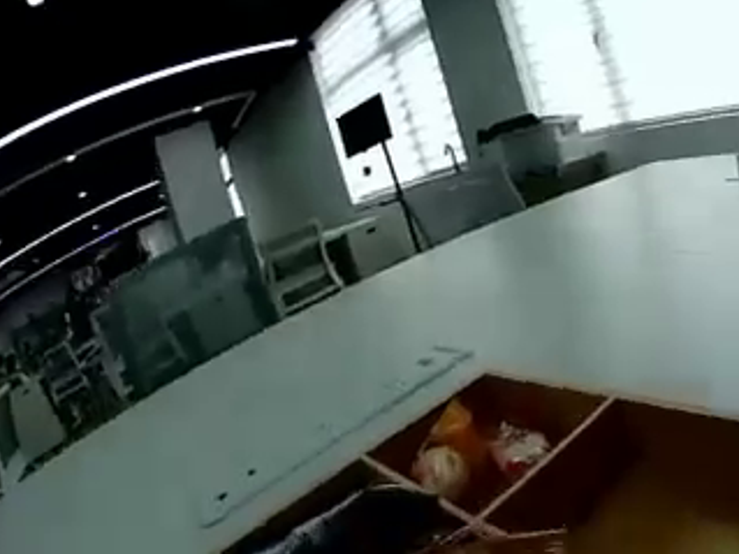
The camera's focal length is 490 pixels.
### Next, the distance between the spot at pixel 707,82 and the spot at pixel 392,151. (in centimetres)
259.6

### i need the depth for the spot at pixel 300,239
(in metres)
3.254

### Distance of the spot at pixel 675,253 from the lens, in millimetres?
519

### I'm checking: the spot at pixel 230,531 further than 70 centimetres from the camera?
no

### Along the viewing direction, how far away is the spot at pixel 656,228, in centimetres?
65.8

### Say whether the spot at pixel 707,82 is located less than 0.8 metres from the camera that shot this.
no

